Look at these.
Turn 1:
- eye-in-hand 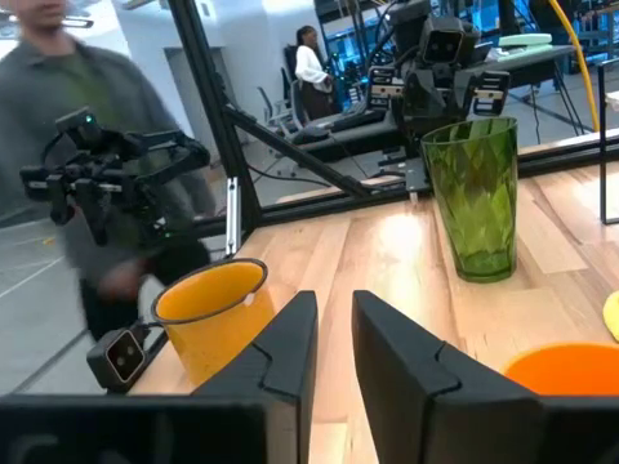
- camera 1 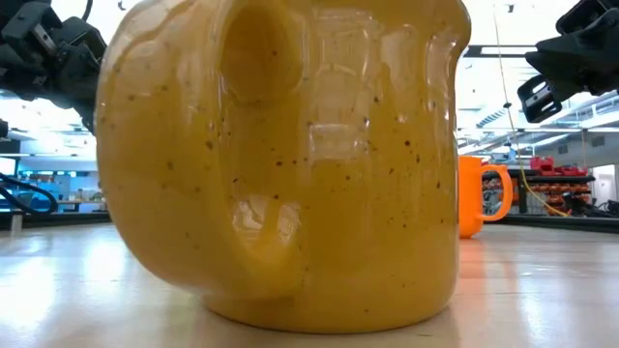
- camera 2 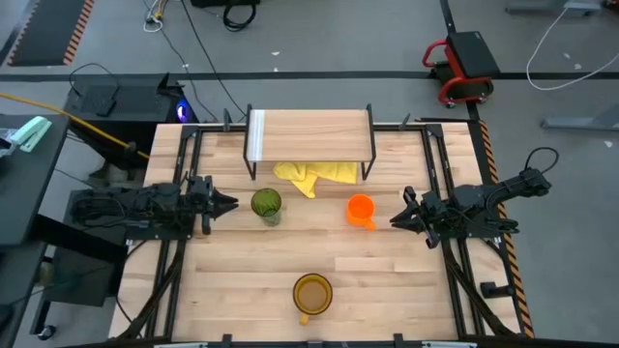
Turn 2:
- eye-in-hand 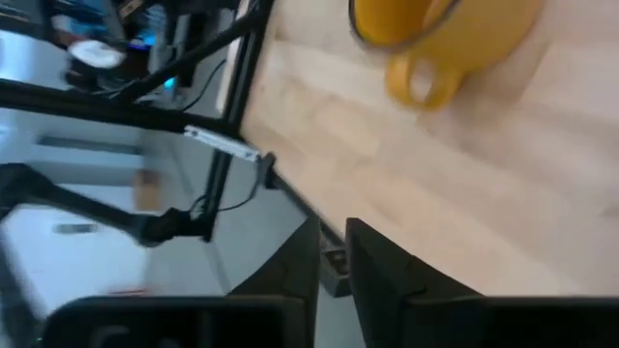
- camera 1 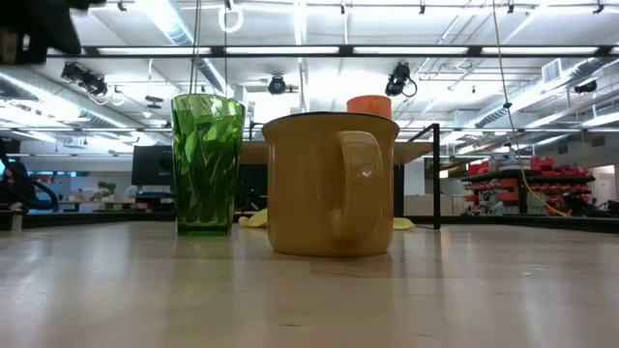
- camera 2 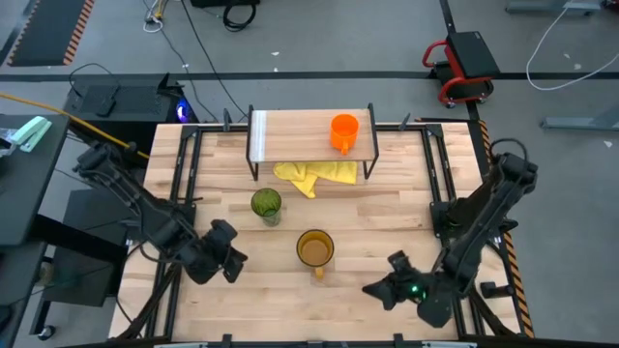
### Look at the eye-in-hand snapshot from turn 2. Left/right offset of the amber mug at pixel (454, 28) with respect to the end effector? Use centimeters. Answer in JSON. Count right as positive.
{"right_cm": 8.4}

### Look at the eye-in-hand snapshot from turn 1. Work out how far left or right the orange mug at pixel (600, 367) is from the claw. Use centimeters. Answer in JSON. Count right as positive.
{"right_cm": 13.6}

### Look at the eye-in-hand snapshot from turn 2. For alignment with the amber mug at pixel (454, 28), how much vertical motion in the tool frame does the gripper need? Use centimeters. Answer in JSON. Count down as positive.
{"down_cm": -7.4}

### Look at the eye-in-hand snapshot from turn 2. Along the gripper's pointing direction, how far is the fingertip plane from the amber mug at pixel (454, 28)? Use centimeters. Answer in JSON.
{"value_cm": 12.5}

